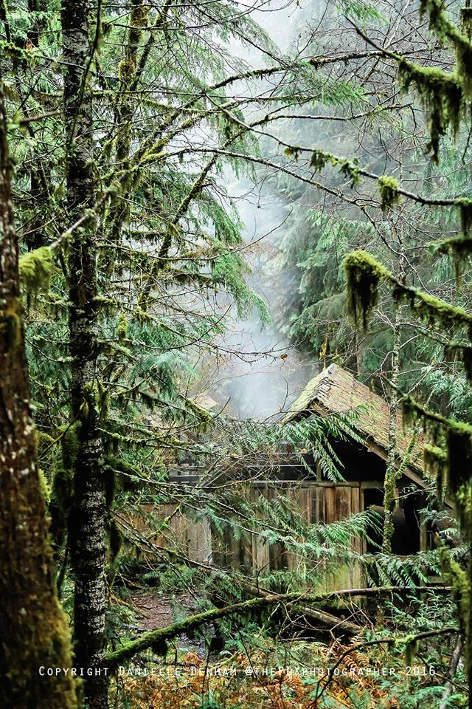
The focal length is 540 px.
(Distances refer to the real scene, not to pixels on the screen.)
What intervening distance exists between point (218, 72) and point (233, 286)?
8.40 feet

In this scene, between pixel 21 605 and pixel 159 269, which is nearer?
pixel 21 605

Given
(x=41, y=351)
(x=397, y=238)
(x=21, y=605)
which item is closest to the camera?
(x=21, y=605)

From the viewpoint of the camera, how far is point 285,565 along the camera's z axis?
9.84 m

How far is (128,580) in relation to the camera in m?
6.05

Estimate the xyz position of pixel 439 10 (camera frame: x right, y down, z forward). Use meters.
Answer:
(1.08, -1.83, 2.88)

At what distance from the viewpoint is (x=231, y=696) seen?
16.7 ft

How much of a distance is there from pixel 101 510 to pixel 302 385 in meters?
21.2

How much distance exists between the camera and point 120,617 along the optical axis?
5.74 meters

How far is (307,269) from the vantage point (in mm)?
18609

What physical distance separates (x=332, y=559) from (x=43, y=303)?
3890 mm

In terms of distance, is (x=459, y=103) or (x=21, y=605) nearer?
(x=21, y=605)

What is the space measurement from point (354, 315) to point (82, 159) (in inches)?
101

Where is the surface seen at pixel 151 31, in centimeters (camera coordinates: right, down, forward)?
(-75, -288, 483)

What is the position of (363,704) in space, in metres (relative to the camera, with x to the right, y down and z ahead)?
(1.09, 2.97, 4.59)

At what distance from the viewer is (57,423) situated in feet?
16.9

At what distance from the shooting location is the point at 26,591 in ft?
6.86

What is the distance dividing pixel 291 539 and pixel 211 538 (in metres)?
3.00

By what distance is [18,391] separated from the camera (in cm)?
214

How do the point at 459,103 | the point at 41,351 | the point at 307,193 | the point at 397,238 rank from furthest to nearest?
the point at 307,193
the point at 397,238
the point at 41,351
the point at 459,103

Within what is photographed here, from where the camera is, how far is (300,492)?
9.86 metres

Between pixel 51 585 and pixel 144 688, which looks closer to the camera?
pixel 51 585

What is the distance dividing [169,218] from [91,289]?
5.49 feet
